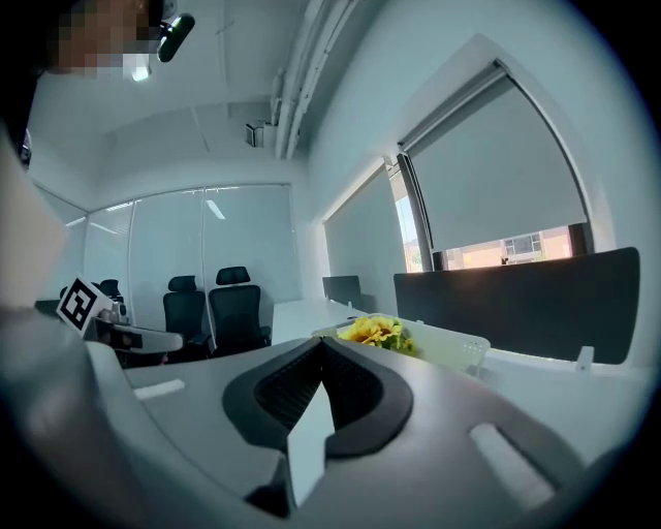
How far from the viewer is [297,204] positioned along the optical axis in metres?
2.01

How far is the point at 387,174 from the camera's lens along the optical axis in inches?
34.50

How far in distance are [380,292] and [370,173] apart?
878mm

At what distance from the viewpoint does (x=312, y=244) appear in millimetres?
2010

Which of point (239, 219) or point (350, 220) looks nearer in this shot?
point (350, 220)

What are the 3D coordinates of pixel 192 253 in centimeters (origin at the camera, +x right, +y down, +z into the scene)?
(-159.9, -9.7, 151.2)

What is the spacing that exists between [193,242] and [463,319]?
236.2 cm

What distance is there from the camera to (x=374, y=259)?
3.650ft

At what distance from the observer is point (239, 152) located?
1.79 metres

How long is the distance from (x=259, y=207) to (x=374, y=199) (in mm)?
1472

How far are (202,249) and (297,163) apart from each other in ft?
5.72

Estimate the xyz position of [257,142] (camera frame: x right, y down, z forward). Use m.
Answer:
(-1.007, -1.733, 1.818)

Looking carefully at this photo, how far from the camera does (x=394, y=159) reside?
0.89 meters

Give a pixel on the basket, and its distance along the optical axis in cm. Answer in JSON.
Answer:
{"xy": [455, 351], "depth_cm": 23.7}

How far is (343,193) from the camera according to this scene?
4.379 ft

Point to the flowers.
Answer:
(378, 331)

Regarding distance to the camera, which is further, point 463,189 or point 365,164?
point 365,164

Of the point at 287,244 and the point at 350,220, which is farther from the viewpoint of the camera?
the point at 287,244

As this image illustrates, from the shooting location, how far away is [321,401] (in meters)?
0.29
